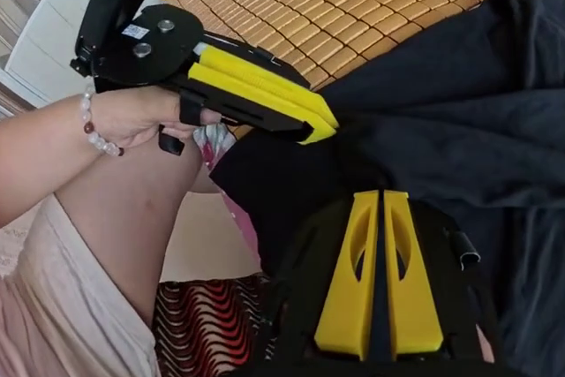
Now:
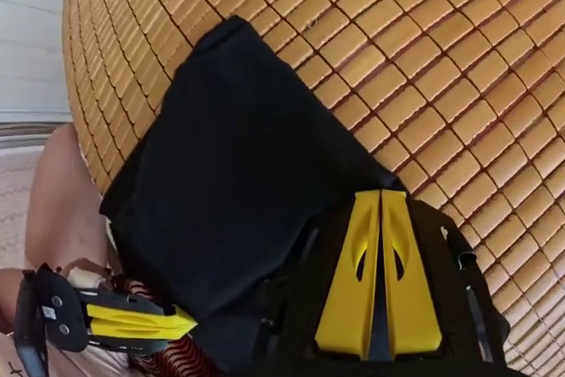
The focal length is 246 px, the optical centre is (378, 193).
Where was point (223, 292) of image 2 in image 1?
[459, 216]
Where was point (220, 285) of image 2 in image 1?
[456, 206]
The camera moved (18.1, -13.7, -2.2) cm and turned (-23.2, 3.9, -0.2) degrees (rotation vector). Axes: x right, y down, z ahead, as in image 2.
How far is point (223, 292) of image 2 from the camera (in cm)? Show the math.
Match in image 1: (459, 216)
Lens distortion: too large to triangulate
Estimated depth ≈ 18.2 cm
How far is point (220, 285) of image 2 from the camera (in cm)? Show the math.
Match in image 1: (456, 206)
Lens distortion: too large to triangulate
Estimated depth ≈ 18.1 cm
